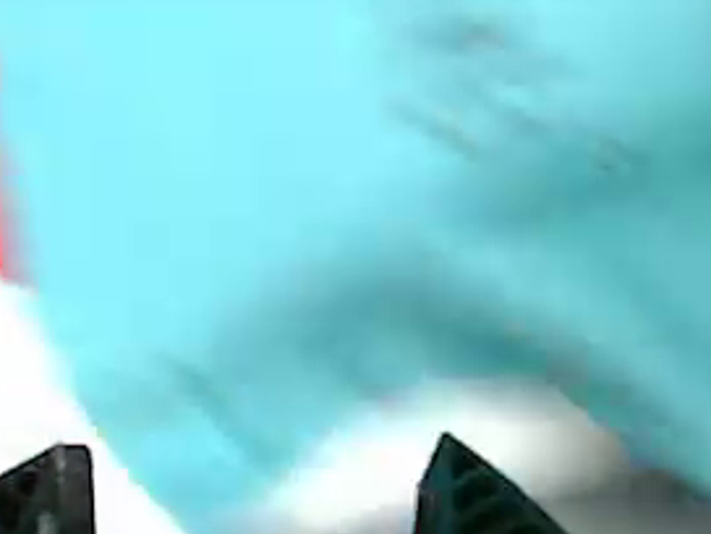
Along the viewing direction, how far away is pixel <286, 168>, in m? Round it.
roughly 0.19 metres

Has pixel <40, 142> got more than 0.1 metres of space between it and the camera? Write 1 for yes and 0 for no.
1

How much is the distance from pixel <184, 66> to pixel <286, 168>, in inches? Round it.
roughly 1 inch

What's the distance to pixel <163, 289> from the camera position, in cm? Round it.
roughly 19 centimetres

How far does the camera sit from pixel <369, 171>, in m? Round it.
roughly 0.19 metres

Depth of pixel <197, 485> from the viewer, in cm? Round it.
roughly 20 centimetres

